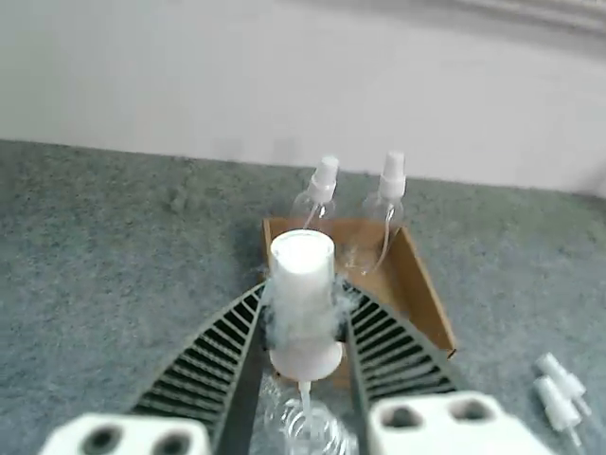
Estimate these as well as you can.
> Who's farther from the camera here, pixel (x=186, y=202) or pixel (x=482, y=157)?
Pixel (x=482, y=157).
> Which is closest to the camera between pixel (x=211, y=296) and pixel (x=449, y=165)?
Pixel (x=211, y=296).
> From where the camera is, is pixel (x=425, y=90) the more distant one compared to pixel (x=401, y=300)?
Yes.
